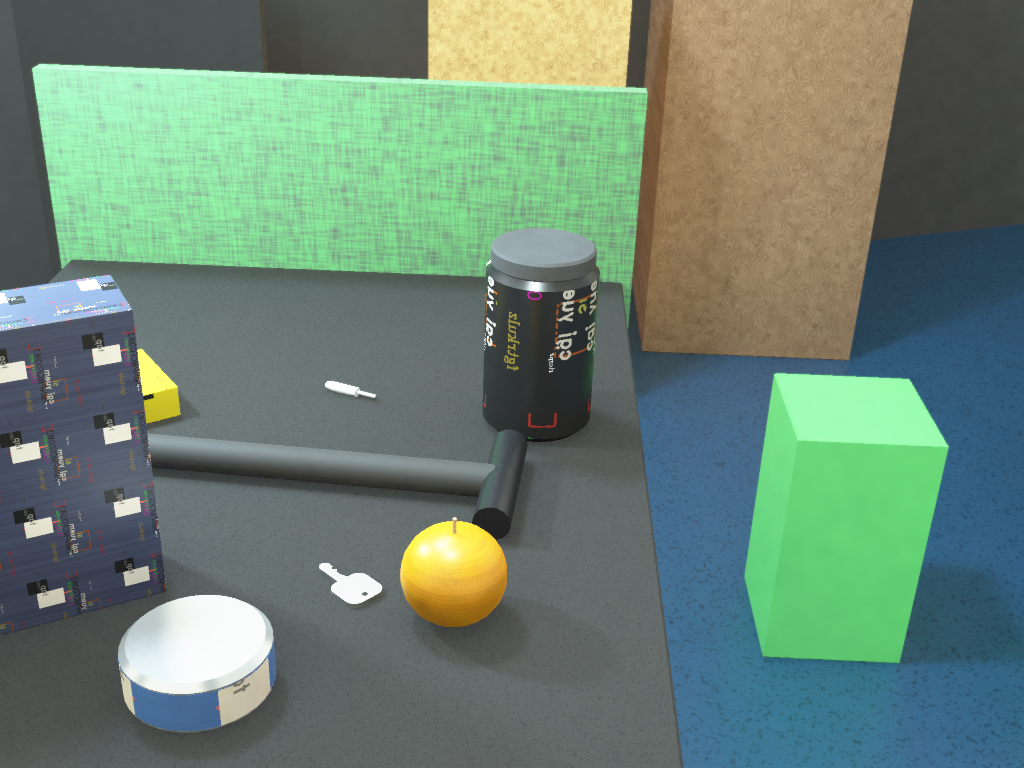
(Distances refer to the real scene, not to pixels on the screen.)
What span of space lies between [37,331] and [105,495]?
114 millimetres

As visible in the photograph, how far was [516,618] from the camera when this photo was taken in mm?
755

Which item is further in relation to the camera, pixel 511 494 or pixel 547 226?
pixel 547 226

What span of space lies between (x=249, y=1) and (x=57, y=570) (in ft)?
6.720

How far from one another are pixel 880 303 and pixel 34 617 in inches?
123.98

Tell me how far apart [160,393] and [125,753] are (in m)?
0.373

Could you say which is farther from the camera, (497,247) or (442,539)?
(497,247)

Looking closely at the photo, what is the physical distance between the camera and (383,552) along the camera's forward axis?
81.3 cm

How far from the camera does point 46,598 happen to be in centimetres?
72.8

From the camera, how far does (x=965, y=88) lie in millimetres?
3879

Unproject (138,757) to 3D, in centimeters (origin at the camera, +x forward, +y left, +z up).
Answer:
(64.0, 19.9, -19.9)

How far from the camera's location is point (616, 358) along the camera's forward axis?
3.590 feet

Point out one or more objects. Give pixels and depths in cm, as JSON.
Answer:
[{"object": "jar", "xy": [540, 333], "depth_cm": 90.4}, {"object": "hammer", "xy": [362, 470], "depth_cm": 87.0}]

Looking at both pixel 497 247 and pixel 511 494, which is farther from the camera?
pixel 497 247

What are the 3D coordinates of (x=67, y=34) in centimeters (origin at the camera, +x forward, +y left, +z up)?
(257.6, 95.3, 74.9)

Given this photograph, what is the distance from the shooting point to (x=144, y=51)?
8.489ft

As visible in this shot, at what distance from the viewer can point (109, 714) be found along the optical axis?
66.8cm

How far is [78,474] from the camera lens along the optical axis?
70.4 centimetres
